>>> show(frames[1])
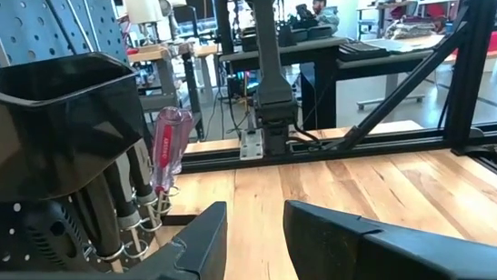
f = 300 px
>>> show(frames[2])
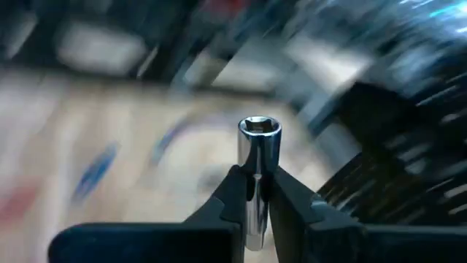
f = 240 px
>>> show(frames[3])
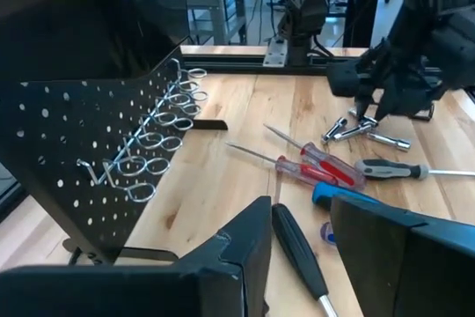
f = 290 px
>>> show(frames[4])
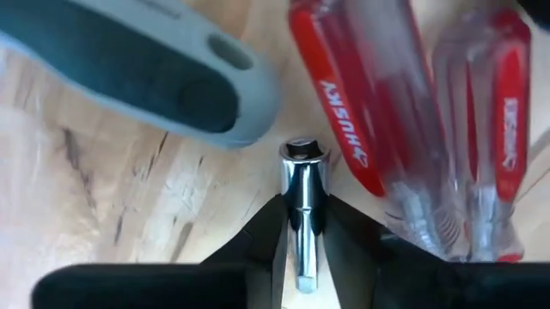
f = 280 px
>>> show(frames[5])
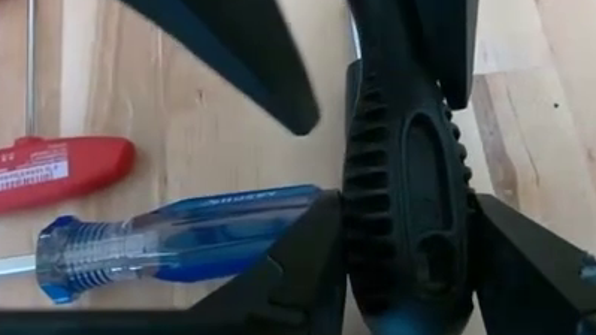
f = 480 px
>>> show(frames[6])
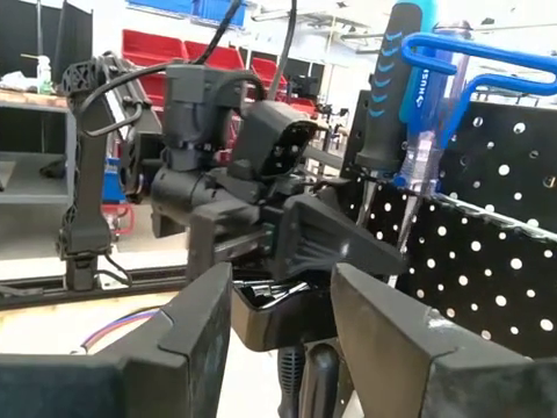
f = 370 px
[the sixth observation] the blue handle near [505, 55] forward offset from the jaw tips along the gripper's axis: 14cm
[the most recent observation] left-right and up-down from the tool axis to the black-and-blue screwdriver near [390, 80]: right: 9cm / up: 5cm
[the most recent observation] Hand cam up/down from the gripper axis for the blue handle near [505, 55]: up
